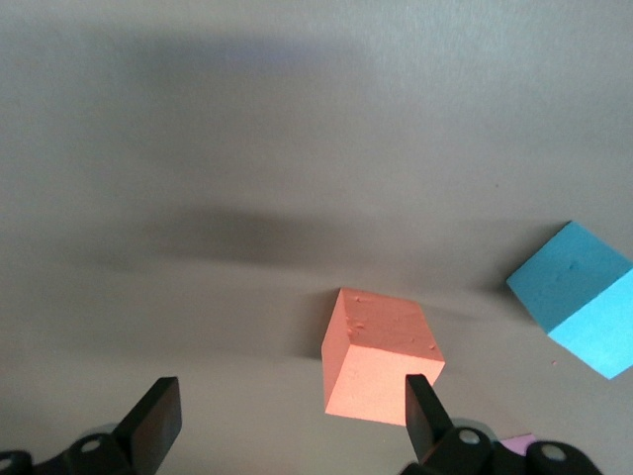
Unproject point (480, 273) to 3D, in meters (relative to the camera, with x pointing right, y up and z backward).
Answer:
(0.114, -0.024, -0.270)

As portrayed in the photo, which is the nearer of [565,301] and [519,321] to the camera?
[565,301]

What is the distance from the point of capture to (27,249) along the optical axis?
261mm

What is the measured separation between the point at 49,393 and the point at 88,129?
24.0 centimetres

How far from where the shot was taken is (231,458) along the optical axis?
36.3cm

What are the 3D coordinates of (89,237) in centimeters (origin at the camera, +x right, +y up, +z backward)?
(-15.5, 0.1, -25.7)

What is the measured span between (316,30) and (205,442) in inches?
13.85

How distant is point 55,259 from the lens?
26.5 cm

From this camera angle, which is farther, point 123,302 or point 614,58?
point 123,302

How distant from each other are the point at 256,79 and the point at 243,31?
2.5 cm

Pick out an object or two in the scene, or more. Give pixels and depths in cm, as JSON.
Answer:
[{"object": "cyan block", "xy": [578, 297], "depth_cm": 21.9}]

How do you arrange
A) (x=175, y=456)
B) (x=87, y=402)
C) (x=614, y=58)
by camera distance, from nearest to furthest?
(x=614, y=58) < (x=87, y=402) < (x=175, y=456)

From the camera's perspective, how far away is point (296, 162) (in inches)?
9.20

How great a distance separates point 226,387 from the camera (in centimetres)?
32.0

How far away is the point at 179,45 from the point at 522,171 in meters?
0.21

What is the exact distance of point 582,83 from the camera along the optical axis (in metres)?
0.21

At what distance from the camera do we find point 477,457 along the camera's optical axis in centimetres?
9.5

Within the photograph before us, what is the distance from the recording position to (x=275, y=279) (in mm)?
272
